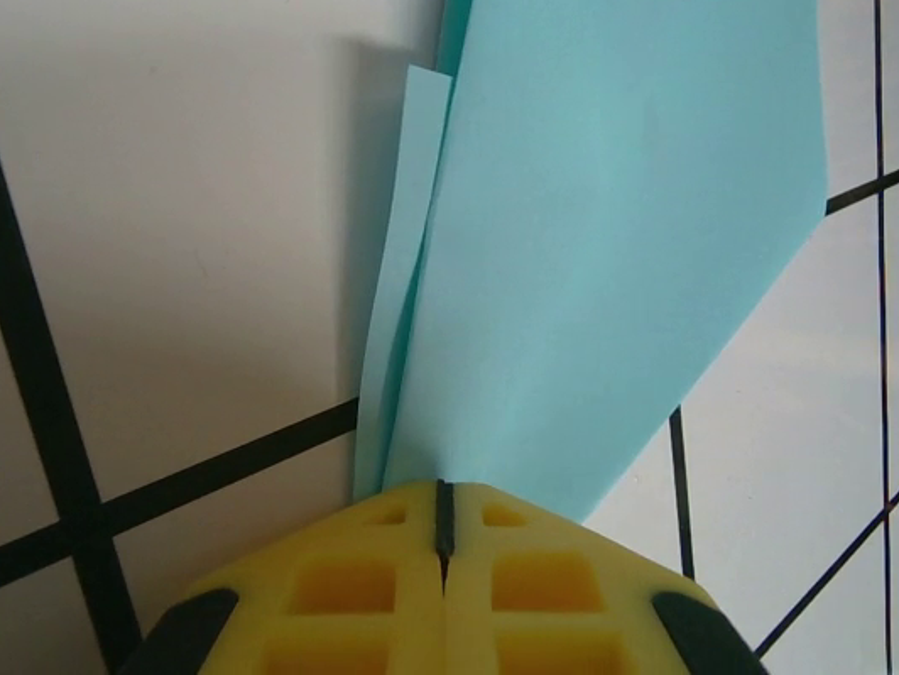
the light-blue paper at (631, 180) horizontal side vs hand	right
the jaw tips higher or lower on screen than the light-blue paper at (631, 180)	lower
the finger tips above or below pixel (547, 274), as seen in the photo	below
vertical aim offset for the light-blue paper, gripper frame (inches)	up: 1.4
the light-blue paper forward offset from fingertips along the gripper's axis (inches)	1.6
